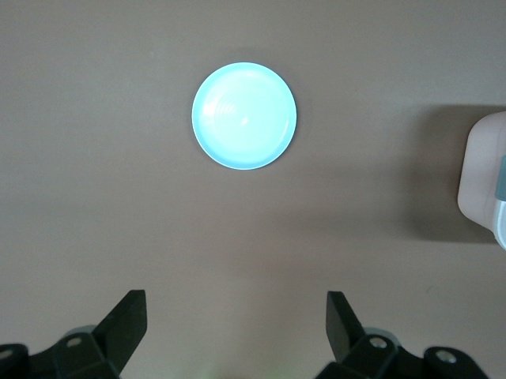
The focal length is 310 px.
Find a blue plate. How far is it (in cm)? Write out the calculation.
Location: (243, 116)
Edge pixels: (244, 62), (244, 169)
Apparent size = 169 - 62 = 107 px
Real size ≈ 18.7 cm
Distance from the camera = focal length × real size / apparent size = 310 × 18.7 / 107 = 54.2 cm
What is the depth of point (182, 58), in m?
0.547
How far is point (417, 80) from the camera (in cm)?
54.1
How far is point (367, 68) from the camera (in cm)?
54.0
